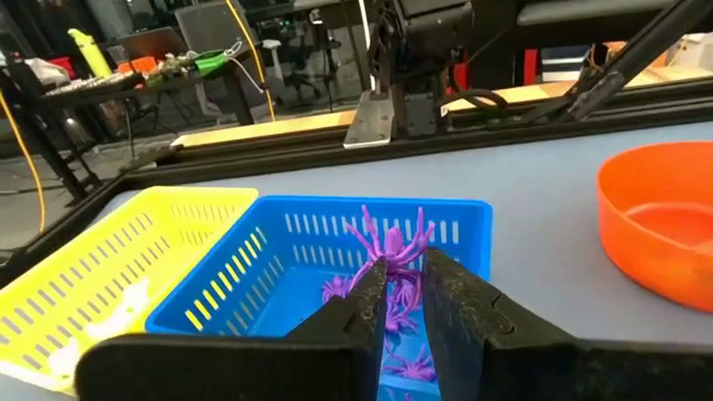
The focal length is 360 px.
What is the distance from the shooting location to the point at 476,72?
0.681 m

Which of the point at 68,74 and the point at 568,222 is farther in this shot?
the point at 68,74

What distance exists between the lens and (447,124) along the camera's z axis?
38.0 cm

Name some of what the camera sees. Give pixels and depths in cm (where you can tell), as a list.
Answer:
- spider trinket (388,241)
- bowl (658,227)
- blue basket (279,262): 25.5 cm

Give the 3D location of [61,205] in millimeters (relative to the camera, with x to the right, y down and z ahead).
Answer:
(-2060, 10, 2468)

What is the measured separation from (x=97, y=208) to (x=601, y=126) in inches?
21.06

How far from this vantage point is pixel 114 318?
0.819ft

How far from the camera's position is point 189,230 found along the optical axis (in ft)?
0.977

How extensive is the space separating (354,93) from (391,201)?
11.157 feet

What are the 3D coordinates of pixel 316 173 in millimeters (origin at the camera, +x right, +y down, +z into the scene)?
(-46, -33, 386)

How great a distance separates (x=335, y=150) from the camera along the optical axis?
15.22 inches

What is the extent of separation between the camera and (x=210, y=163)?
1.434 feet

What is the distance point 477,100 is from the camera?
1.308 feet

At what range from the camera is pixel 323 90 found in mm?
3447

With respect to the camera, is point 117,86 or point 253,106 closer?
point 117,86

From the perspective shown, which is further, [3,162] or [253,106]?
[3,162]

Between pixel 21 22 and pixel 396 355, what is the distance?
3.764 m

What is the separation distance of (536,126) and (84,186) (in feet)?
10.040
